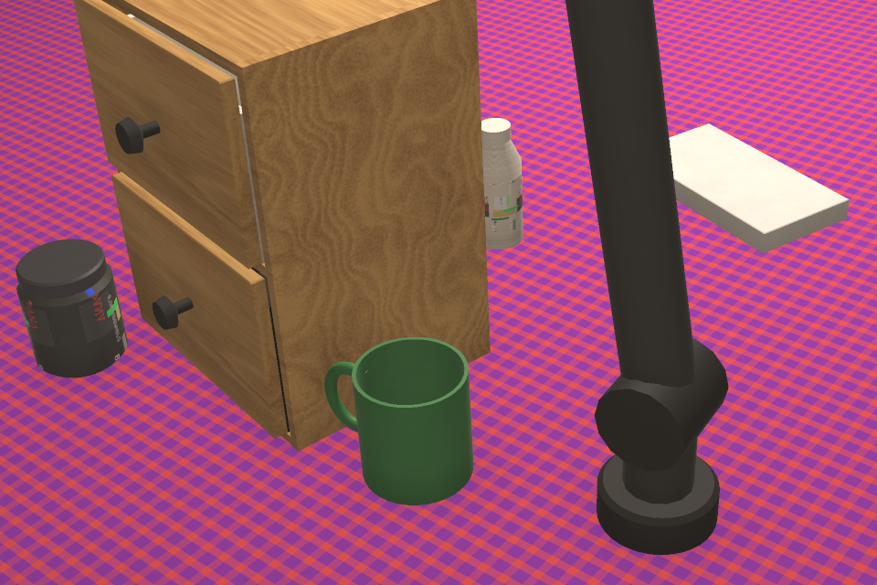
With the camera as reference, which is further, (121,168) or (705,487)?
(121,168)

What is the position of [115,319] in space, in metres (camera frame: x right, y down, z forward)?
(-0.276, 0.023, 1.143)

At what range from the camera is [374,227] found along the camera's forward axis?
1.001 m

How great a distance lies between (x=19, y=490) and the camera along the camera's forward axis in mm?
1030

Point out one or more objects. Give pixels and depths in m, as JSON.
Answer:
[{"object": "bottle", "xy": [501, 186], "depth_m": 1.245}, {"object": "jar", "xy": [70, 308], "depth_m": 1.103}]

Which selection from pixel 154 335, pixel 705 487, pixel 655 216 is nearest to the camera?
pixel 655 216

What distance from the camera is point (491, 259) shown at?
1.270 metres

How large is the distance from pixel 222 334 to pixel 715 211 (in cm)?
51.2

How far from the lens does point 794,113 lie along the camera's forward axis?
148.8cm

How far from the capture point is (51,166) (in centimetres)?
147.8

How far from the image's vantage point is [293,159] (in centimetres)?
92.7

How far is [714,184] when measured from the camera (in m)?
1.321

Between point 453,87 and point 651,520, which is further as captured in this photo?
point 453,87

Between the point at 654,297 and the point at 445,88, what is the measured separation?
0.816 feet

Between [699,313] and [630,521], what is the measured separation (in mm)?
306

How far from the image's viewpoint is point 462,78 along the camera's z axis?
0.995 metres

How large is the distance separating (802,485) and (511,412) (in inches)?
9.18

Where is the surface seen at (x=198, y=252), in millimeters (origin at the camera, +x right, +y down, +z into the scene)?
(-184, -31, 1026)
